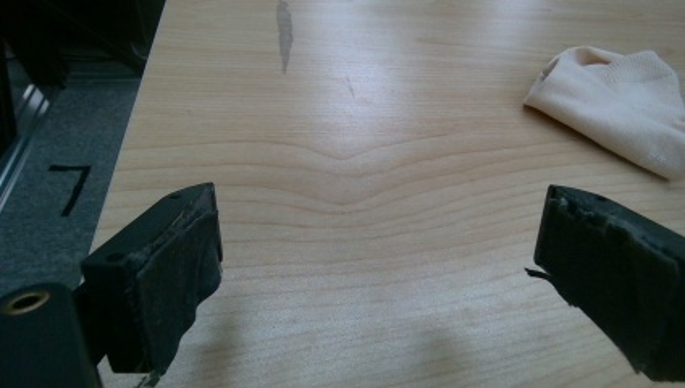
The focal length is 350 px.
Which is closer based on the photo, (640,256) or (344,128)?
(640,256)

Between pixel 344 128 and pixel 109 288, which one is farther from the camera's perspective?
pixel 344 128

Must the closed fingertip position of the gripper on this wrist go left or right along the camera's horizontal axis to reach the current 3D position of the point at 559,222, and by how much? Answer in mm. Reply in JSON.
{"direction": "right", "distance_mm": 42}

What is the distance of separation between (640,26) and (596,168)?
0.226 metres

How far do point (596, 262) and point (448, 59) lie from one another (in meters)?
0.177

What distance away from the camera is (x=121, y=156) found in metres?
0.137

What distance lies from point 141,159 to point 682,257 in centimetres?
15.9

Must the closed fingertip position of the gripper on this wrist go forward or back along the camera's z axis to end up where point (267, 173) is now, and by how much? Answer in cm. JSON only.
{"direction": "forward", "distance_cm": 2.9}

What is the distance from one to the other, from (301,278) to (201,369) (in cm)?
3.8

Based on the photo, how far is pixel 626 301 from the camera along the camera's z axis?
68mm

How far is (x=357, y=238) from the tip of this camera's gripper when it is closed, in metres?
0.018

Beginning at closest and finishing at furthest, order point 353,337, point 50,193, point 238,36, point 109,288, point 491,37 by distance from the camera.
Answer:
point 109,288
point 353,337
point 238,36
point 491,37
point 50,193

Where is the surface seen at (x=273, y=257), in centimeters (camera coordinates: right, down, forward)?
(-2.3, 2.2, 11.8)

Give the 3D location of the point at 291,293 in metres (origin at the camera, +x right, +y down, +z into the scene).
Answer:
(-0.016, 0.032, 0.111)

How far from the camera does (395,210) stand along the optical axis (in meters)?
0.138

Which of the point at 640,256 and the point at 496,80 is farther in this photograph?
the point at 496,80

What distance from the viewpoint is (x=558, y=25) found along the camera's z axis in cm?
27.8

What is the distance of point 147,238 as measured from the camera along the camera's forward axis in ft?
0.213

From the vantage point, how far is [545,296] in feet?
0.404

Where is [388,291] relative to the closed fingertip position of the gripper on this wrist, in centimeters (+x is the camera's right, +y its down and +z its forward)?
(0.5, 2.6, 0.4)

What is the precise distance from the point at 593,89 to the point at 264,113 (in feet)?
0.566

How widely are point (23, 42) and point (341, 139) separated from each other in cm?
114.0

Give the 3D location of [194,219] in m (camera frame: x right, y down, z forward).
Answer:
(-0.033, 0.006, 0.079)

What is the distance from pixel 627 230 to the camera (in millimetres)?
67

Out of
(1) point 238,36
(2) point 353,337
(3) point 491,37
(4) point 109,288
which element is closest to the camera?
(4) point 109,288

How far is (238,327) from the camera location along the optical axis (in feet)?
0.339

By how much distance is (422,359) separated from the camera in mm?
105
